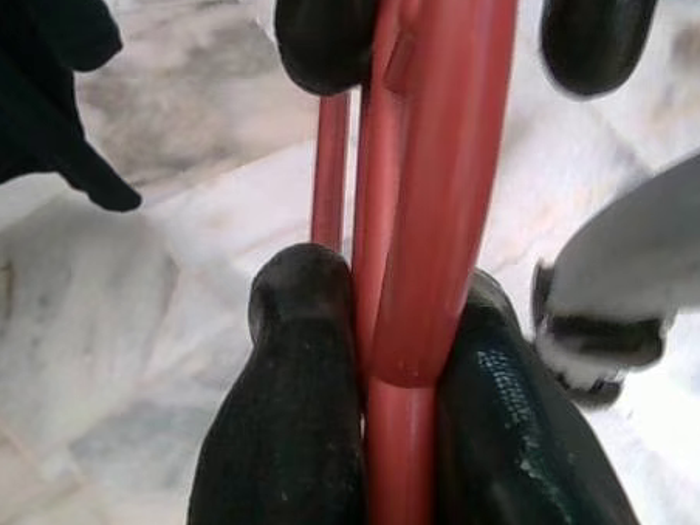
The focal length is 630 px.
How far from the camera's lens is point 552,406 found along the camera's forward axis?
0.209ft

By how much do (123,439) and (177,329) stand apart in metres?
0.153

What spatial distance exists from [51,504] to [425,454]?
0.846 m

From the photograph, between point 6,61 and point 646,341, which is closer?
point 646,341

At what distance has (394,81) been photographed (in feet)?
0.259

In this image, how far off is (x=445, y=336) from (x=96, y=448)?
2.699ft

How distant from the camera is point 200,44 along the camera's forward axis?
0.965 m

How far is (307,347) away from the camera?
6.8 cm

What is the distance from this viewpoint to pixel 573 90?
96 mm

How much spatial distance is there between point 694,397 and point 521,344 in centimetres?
83.2

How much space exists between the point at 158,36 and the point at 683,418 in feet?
3.011

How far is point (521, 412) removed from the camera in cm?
6.2

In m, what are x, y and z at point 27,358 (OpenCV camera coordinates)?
(-0.434, 0.130, 0.821)

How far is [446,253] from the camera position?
61 millimetres

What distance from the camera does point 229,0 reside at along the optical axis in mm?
992

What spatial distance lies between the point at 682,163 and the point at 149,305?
679mm

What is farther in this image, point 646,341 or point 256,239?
point 256,239

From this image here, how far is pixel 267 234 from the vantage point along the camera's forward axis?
865 mm

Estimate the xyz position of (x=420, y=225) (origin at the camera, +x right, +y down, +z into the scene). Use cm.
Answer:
(0.7, -0.4, 6.1)

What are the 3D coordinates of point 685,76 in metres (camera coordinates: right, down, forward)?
(0.499, -0.277, 0.938)

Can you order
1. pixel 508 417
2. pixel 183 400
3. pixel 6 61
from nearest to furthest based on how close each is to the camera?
pixel 508 417 < pixel 6 61 < pixel 183 400

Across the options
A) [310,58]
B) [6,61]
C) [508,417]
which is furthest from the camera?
[6,61]

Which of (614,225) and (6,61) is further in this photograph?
(6,61)
